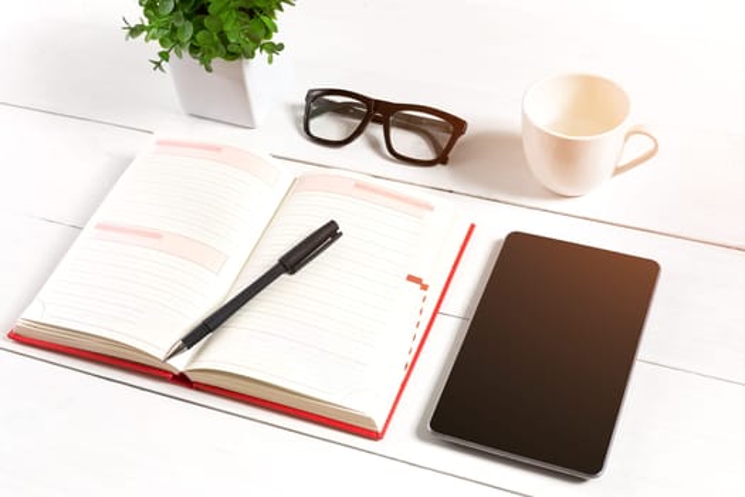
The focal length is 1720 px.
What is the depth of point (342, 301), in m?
1.19
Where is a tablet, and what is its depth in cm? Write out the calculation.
Pixel: (547, 355)
Edges: (501, 455), (598, 250)
Span in the image = √((598 − 501)² + (455 − 250)²) = 227 px
Real span ≈ 15.3 cm
Distance = focal length × real span ÷ span in the image = 1720 × 15.3 ÷ 227 = 115.9 cm
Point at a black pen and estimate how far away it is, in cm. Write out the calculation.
Pixel: (261, 283)
Edges: (165, 359), (338, 225)
Span in the image = √((338 − 165)² + (359 − 225)²) = 219 px
Real span ≈ 15.4 cm
Distance = focal length × real span ÷ span in the image = 1720 × 15.4 ÷ 219 = 120.9 cm
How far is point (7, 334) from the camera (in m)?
1.23
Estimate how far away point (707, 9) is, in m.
1.43
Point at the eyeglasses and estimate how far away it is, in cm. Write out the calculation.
Pixel: (395, 118)
Edges: (305, 110), (456, 139)
Span in the image = √((456 − 305)² + (139 − 110)²) = 154 px
Real span ≈ 12.0 cm
Distance = focal length × real span ÷ span in the image = 1720 × 12.0 ÷ 154 = 134.0 cm
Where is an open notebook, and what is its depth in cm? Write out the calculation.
Pixel: (223, 250)
Edges: (57, 267), (440, 297)
Span in the image = √((440 − 57)² + (297 − 267)²) = 384 px
Real span ≈ 27.1 cm
Distance = focal length × real span ÷ span in the image = 1720 × 27.1 ÷ 384 = 121.4 cm
